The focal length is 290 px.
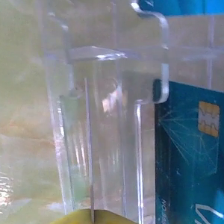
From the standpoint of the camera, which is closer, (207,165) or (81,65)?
(207,165)

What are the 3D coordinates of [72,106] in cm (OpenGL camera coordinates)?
(-1.9, 0.3, -13.7)

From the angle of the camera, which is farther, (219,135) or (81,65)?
(81,65)

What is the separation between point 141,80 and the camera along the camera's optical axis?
137mm

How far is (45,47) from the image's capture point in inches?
4.92

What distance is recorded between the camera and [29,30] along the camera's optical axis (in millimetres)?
121

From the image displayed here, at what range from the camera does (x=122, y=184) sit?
0.152 m

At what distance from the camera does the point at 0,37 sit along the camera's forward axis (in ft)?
0.387

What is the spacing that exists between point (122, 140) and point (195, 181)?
0.141ft

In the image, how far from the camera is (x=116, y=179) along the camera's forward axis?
0.151 metres

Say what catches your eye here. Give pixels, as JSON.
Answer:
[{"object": "clear rack", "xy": [93, 58]}]

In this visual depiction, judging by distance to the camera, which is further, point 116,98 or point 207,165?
point 116,98

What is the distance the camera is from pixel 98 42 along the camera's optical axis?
0.431 feet

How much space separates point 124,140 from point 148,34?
5.2 centimetres

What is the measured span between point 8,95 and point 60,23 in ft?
0.127

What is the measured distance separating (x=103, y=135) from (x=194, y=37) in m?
0.062

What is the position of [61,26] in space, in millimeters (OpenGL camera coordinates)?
(-22, 37, -124)

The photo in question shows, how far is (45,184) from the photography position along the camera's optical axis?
0.475 feet
